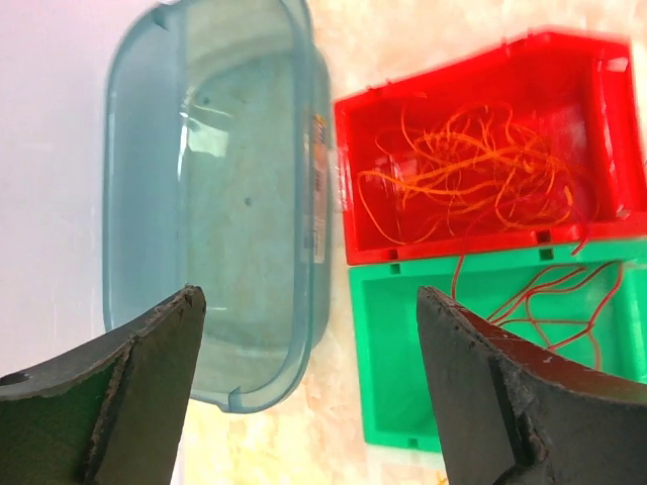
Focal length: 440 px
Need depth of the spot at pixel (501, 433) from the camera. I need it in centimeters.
8.3 centimeters
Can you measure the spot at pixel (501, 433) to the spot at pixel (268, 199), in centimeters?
37.7 centimeters
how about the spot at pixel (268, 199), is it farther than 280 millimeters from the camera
yes
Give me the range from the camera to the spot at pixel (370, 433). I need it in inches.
11.6 inches
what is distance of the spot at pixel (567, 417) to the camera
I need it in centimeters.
6.2 centimeters
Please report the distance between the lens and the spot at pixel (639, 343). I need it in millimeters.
251 millimeters
